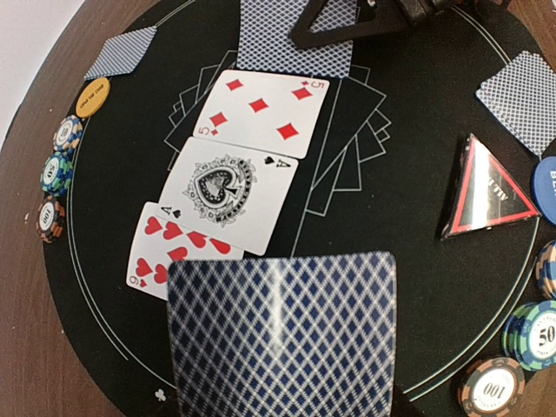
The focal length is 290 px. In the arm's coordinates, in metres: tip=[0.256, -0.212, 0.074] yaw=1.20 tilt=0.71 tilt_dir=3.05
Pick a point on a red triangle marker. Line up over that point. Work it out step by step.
Red triangle marker: at (491, 200)
Going straight down, the gripper lands at: (314, 341)
Gap right in the picture ≈ 0.104 m
Gap up in the picture ≈ 0.072 m
Picture right, in the arm's axes = (cos(yaw), sin(yaw)) = (cos(1.20), sin(1.20)) = (0.362, 0.932)
Picture up, in the arm's axes = (-sin(yaw), cos(yaw)) = (-0.932, 0.362)
Move = gap right · picture right + gap up · picture up = 0.104 · (0.362, 0.932) + 0.072 · (-0.932, 0.362) = (-0.029, 0.123) m
Target = tip + move = (0.256, -0.212) + (-0.029, 0.123) = (0.227, -0.089) m
Length of the move = √((-0.029)² + 0.123²) = 0.126 m
Lined up before moving (within 0.02 m)? 0.126 ≥ 0.02, so no
